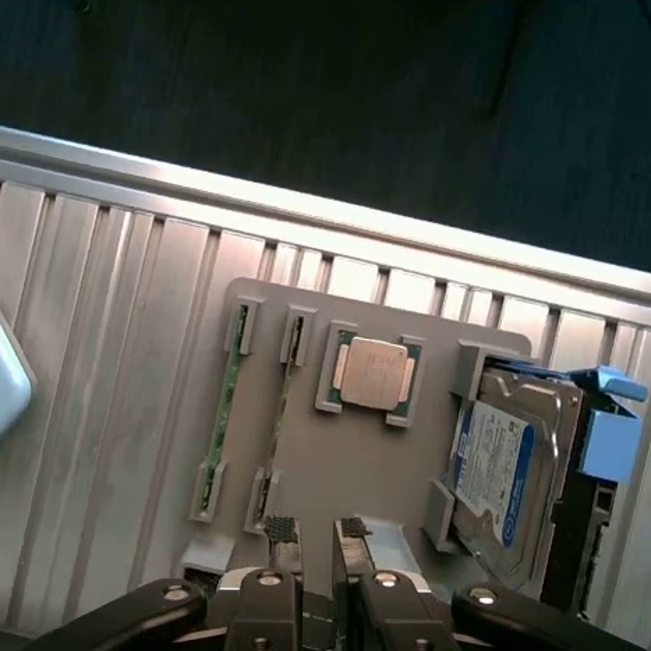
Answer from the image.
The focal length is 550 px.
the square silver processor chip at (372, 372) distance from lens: 35.5 cm
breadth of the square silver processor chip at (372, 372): 3.9 cm
